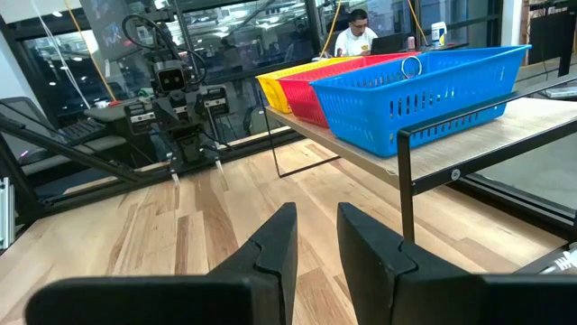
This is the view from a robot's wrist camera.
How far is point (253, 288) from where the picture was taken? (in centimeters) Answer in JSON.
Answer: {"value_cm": 3.7}
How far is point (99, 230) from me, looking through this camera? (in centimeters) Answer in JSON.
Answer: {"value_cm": 54.2}
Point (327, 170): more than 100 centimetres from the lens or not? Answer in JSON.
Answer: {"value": false}
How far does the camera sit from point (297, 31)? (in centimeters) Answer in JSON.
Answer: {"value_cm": 360.1}
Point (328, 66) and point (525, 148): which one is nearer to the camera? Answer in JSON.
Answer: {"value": "point (525, 148)"}
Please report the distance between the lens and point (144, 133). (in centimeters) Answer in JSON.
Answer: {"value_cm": 53.6}
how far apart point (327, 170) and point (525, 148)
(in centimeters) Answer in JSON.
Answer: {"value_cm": 38.8}
